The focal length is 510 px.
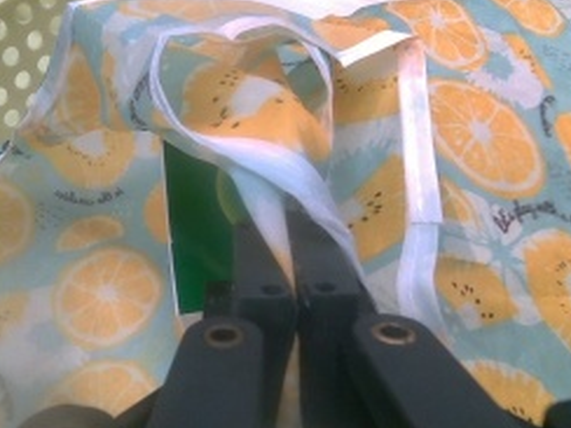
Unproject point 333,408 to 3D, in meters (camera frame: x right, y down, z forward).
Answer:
(0.007, 0.031, 0.081)

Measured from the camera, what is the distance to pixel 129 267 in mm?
230

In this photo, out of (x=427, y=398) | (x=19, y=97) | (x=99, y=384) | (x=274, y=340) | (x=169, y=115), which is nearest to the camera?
(x=427, y=398)

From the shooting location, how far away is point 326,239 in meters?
0.10

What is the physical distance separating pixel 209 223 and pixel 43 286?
12.4 centimetres

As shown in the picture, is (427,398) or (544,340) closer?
(427,398)

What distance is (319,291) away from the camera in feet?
0.27

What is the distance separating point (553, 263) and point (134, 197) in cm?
19.2

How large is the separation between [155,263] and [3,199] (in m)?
0.09

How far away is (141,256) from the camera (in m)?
0.23

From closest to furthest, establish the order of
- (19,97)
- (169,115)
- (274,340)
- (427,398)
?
(427,398) → (274,340) → (169,115) → (19,97)

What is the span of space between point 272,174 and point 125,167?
0.17 meters

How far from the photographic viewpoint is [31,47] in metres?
0.24

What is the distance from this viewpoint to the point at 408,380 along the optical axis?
63mm

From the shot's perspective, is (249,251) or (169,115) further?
(169,115)

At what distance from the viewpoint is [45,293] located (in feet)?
0.72

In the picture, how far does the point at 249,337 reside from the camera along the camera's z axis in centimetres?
7.0

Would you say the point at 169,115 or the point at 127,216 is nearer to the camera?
the point at 169,115

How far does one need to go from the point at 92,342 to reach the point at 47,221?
0.231 ft

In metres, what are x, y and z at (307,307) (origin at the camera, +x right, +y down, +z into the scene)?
(0.003, 0.015, 0.079)

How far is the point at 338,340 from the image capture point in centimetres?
8.0

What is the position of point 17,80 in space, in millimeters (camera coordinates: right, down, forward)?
(-137, -68, 247)
